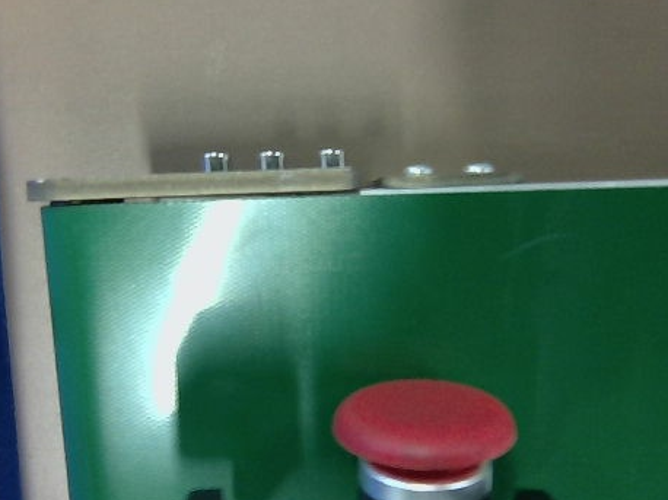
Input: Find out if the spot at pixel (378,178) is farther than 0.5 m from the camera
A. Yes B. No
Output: B
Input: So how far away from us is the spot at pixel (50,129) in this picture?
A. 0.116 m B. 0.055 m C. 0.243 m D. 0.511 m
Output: C
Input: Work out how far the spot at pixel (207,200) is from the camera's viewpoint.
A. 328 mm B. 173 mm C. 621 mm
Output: B
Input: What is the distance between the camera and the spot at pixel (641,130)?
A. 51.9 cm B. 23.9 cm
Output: B
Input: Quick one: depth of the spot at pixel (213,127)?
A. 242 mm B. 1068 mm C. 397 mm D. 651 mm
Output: A
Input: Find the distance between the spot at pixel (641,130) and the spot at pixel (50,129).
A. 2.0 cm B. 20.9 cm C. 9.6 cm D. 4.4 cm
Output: B
